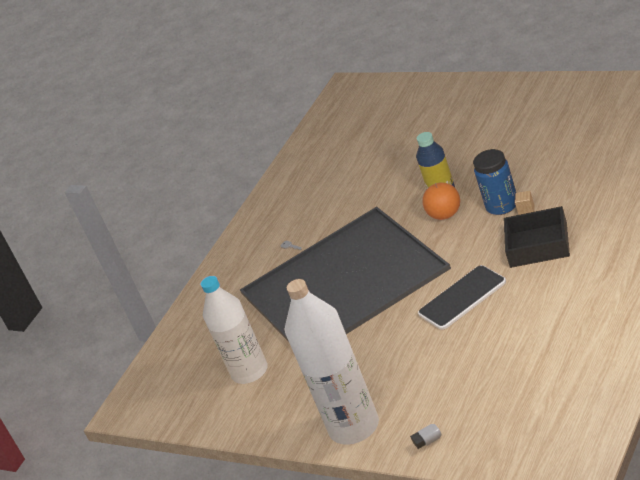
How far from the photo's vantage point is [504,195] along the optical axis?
283.4 centimetres

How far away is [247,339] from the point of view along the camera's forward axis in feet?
8.750

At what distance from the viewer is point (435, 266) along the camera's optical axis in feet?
9.191

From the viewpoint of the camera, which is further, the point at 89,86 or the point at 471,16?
the point at 89,86

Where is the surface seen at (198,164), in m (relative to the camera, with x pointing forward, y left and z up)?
(5.059, 0.400, 0.248)

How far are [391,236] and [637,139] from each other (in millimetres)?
502

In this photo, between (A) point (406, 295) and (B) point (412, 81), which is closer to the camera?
(A) point (406, 295)

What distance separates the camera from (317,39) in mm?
5467

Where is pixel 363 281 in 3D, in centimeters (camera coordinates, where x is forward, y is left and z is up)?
(283.1, -8.0, -7.6)

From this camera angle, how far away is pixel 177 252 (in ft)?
15.426

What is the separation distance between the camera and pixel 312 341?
2379 millimetres

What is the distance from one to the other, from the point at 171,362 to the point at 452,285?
21.08 inches

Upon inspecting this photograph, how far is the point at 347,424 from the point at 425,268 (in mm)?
429

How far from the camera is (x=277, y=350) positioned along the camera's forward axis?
2.757 meters

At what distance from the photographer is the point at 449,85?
3.267 m

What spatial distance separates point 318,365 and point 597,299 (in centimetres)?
52.0

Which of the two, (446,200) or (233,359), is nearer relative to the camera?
(233,359)
